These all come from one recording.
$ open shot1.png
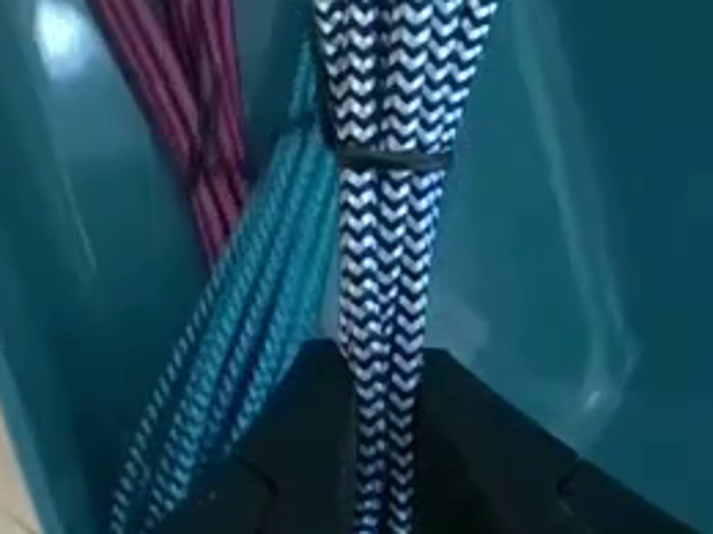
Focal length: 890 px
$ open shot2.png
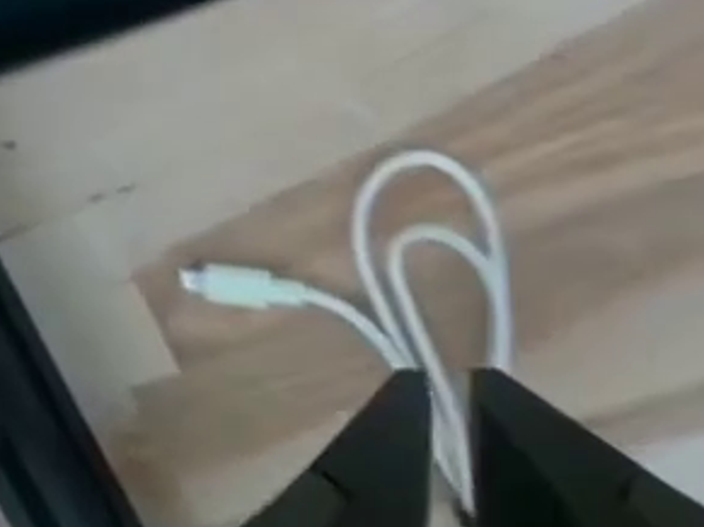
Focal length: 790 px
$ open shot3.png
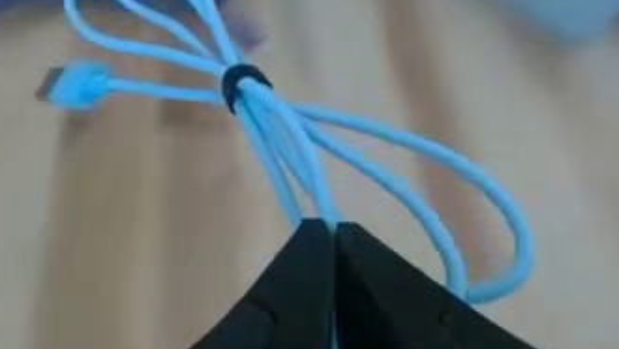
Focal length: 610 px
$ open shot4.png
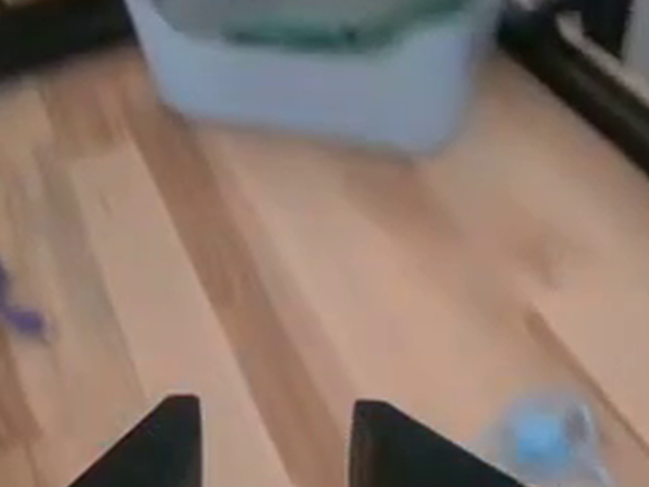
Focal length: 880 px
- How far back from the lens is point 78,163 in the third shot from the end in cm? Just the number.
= 19
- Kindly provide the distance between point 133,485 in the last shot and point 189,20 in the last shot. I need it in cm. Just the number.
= 50
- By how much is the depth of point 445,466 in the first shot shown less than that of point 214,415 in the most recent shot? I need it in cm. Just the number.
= 29
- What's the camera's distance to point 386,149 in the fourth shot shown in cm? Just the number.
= 49
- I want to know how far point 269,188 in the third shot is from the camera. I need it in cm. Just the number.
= 29
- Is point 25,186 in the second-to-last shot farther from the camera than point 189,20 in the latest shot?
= No
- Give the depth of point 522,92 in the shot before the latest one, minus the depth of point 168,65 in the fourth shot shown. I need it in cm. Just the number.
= -12
